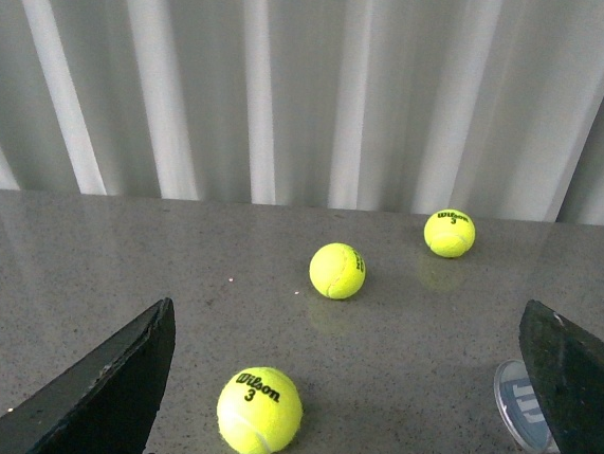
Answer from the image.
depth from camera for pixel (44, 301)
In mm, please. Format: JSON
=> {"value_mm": 492}
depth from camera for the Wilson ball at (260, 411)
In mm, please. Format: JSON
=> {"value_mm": 318}
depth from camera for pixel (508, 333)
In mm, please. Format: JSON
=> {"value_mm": 479}
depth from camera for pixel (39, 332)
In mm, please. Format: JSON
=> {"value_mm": 450}
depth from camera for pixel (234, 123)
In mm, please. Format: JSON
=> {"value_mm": 673}
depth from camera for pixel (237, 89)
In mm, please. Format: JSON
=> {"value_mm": 638}
